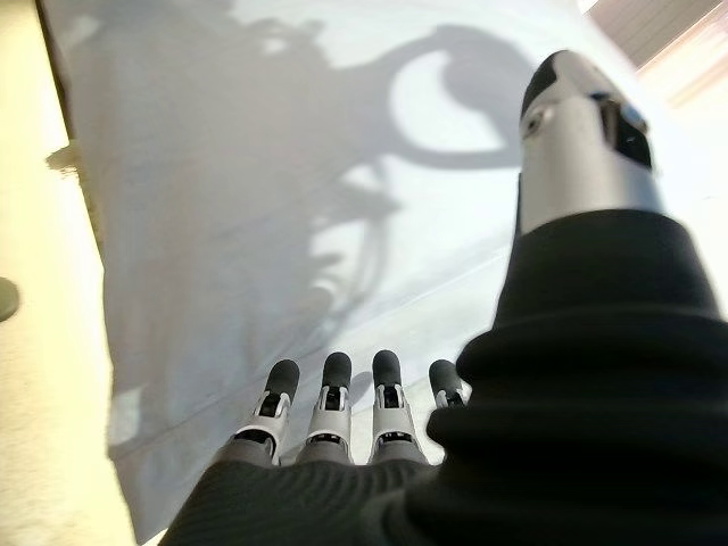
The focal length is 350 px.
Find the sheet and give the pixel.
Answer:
(228, 206)

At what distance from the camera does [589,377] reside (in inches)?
1.92

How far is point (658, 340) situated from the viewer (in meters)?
0.044
